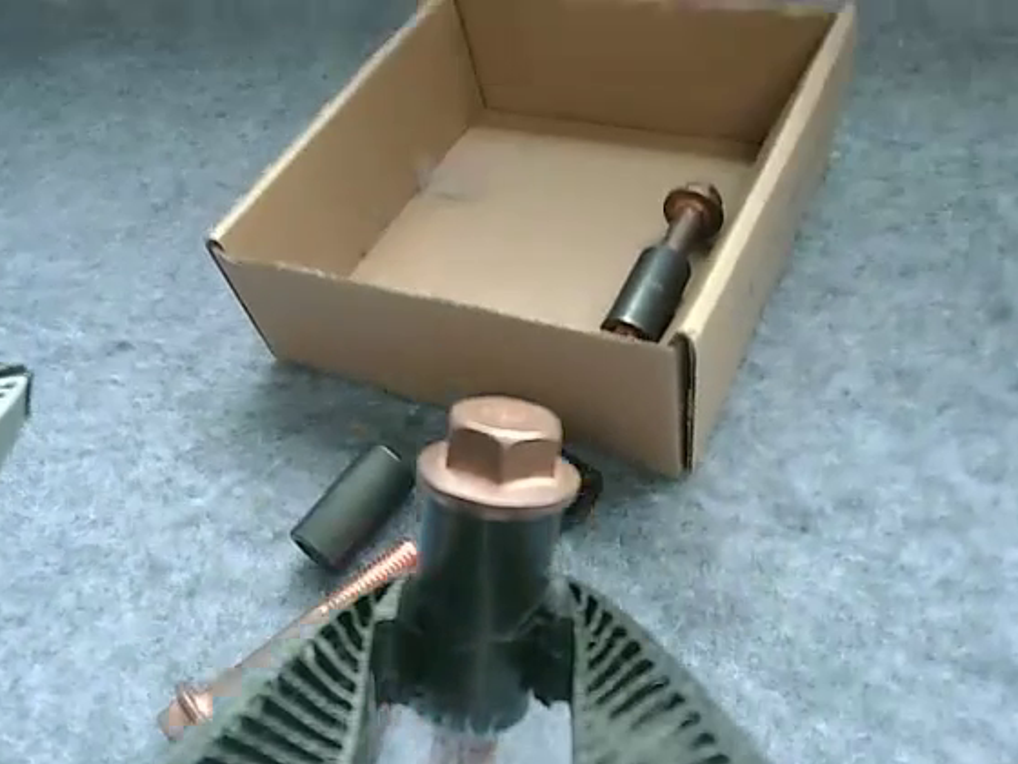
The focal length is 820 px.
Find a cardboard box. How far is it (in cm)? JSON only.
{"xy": [451, 346], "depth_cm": 22.4}
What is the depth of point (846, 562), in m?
0.20
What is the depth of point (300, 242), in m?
0.27
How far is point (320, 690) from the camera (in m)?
0.09
